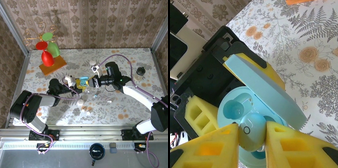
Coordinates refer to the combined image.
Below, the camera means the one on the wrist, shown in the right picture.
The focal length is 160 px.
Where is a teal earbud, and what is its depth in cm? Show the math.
Location: (253, 130)
Edge pixels: (252, 112), (252, 151)
Span in the image = 151 − 112 = 39 px
True span ≈ 2.0 cm
Distance = focal length × true span / span in the image = 160 × 2.0 / 39 = 8.2 cm
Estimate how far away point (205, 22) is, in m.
0.650
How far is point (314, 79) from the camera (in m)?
0.307
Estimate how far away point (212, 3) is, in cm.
61.8
